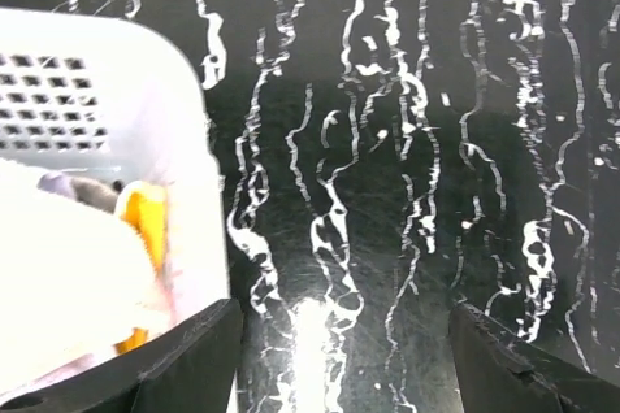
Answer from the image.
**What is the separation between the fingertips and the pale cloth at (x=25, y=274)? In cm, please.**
~17.4 cm

